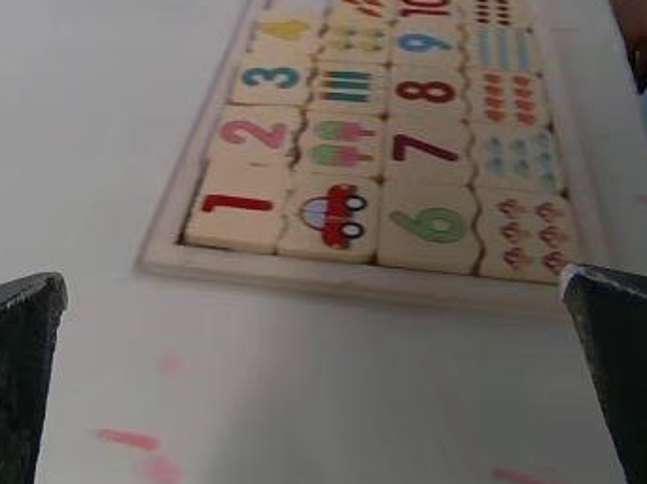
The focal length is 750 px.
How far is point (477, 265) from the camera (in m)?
0.213
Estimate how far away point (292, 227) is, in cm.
22.5
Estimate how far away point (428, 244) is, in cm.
21.9
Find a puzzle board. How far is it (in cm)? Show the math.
Location: (383, 150)
Endpoints: (198, 121), (582, 157)
Apparent span = √((582 - 198)² + (157 - 121)²) = 386 px
True span ≈ 13.4 cm
Depth = focal length · true span / apparent span = 750 · 13.4 / 386 = 26.0 cm
